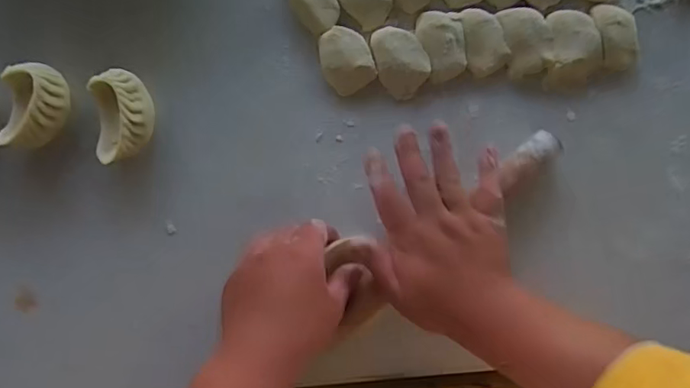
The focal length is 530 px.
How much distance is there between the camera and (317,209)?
437 mm

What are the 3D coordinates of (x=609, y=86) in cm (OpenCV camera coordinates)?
(22.2, -9.0, 44.7)

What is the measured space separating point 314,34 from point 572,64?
0.690 feet

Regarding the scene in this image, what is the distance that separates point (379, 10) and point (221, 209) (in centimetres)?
20.6

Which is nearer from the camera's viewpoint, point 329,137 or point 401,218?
point 401,218

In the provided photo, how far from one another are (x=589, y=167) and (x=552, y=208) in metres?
0.050

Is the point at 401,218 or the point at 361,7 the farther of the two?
the point at 361,7

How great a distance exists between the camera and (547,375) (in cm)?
35.7

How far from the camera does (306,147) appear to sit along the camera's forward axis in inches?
17.20

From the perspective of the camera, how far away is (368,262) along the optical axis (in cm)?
39.5

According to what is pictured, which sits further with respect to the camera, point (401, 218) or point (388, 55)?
point (388, 55)

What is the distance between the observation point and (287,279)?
1.144 ft

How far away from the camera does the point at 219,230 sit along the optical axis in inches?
16.92

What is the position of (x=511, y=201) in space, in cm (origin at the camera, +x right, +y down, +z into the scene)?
(13.0, 0.6, 41.5)

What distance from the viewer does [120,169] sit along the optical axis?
1.376 ft

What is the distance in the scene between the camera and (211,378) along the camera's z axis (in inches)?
13.07

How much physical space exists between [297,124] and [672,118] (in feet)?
1.047

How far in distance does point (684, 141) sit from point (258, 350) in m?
0.394

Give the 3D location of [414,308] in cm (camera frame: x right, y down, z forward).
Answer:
(5.0, 8.3, 38.4)

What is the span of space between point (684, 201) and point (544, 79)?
0.538ft

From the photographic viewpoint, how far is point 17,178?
0.419 metres
